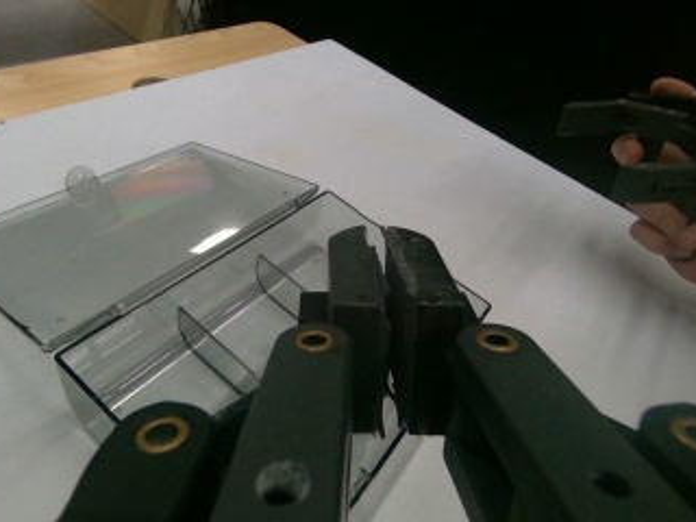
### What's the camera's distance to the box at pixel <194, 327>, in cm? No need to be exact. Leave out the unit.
24

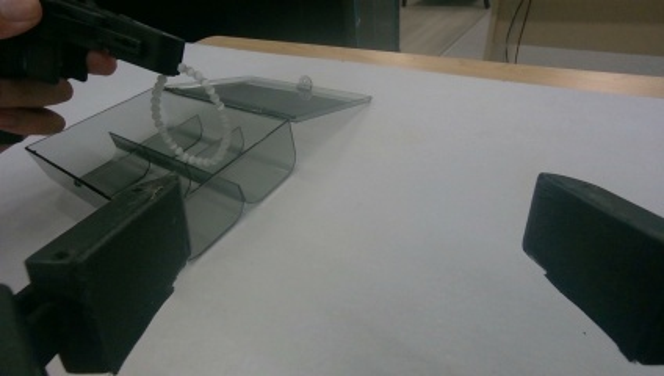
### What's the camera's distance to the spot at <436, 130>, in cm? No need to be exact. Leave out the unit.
30

